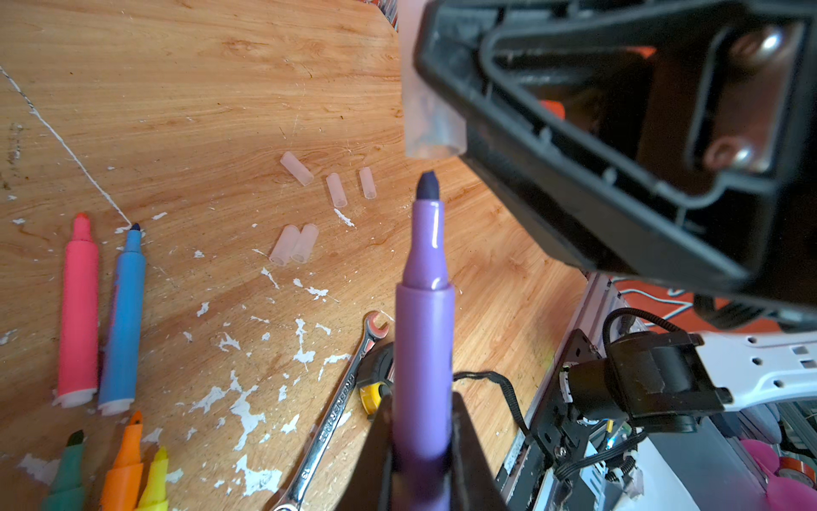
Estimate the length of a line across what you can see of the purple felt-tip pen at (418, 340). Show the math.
Physical span ~ 1.4 cm
Endpoints: (394, 340), (452, 342)
Span in pixels = sqrt((452 - 394)**2 + (342 - 340)**2) = 58 px
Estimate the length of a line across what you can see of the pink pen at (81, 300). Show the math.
Physical span ~ 12.0 cm
Endpoints: (76, 405), (86, 215)
Span in pixels = sqrt((86 - 76)**2 + (405 - 215)**2) = 190 px
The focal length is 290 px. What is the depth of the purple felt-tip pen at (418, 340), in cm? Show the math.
Distance from the camera = focal length * physical span / span in pixels = 290 * 1.4 / 58 = 7.0 cm
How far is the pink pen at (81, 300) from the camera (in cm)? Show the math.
Distance from the camera = focal length * physical span / span in pixels = 290 * 12.0 / 190 = 18.3 cm
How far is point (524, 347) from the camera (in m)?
0.38
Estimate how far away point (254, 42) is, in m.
0.39
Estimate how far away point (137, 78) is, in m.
0.28
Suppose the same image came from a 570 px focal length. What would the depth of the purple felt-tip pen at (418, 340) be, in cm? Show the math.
Distance from the camera = focal length * physical span / span in pixels = 570 * 1.4 / 58 = 13.8 cm
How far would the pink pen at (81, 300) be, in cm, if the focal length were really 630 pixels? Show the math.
Distance from the camera = focal length * physical span / span in pixels = 630 * 12.0 / 190 = 39.8 cm
